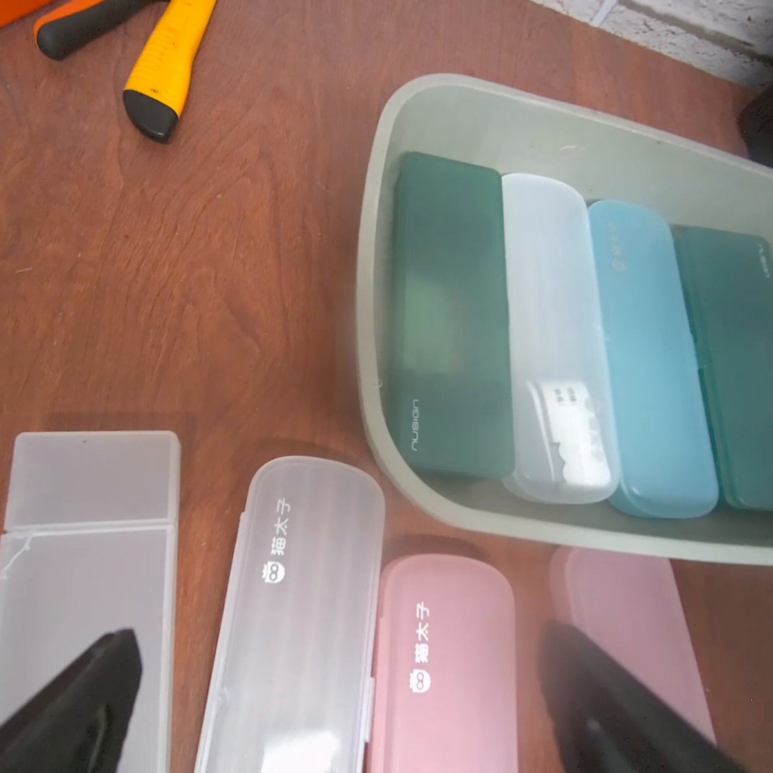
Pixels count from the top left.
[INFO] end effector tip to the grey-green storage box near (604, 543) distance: 165 millimeters
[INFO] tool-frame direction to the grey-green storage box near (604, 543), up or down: down
